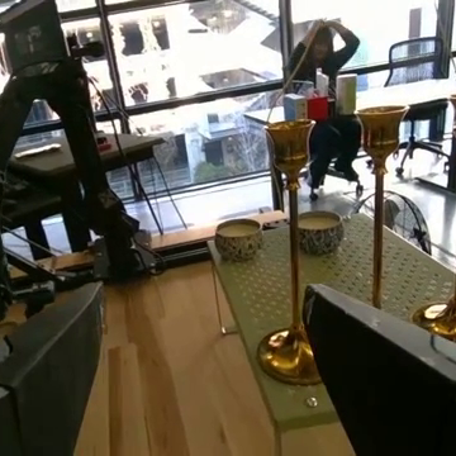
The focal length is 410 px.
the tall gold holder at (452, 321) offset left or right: Right by 0.21 m
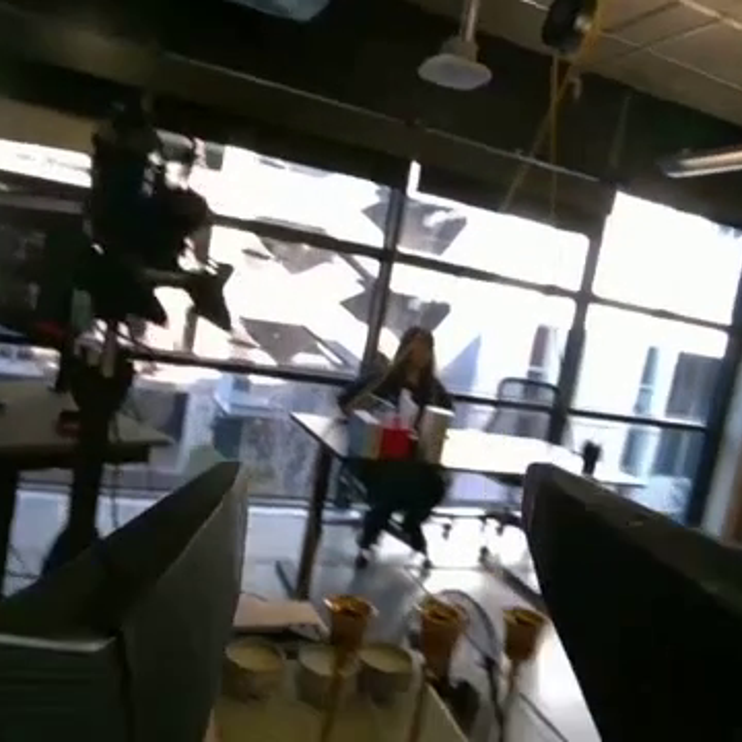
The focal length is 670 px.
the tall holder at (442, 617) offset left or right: Right by 0.06 m
